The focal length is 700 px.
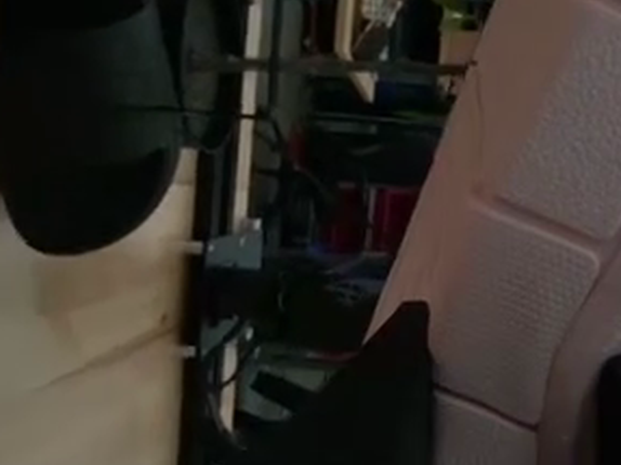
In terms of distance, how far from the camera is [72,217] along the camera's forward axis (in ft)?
1.39

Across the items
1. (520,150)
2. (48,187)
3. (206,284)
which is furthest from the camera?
(206,284)

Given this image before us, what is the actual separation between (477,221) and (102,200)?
35.9 centimetres

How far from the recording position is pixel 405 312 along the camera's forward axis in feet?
0.33

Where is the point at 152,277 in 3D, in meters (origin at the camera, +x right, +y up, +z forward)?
(-0.140, -0.041, 0.673)

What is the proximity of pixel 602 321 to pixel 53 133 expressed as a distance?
34.4 centimetres

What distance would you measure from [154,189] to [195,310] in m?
0.38

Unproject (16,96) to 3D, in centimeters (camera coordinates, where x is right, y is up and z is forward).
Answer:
(-14.0, 6.6, 36.8)

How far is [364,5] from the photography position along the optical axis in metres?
2.22

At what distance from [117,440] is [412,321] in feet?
1.93

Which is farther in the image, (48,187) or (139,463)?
(139,463)

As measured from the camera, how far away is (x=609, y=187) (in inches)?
3.21

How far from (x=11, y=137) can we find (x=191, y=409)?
47.0cm

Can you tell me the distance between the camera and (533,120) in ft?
0.27

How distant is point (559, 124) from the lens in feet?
0.27

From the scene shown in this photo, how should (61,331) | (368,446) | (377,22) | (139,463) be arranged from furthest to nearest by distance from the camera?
(377,22), (139,463), (61,331), (368,446)

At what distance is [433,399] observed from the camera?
8.8 centimetres

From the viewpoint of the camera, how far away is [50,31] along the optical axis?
36.1 cm

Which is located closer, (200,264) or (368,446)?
(368,446)

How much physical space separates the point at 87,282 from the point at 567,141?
0.52m

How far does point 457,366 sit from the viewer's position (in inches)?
3.51

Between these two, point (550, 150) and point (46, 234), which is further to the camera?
point (46, 234)

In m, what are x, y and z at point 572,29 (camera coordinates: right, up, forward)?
(0.031, 0.024, 0.079)
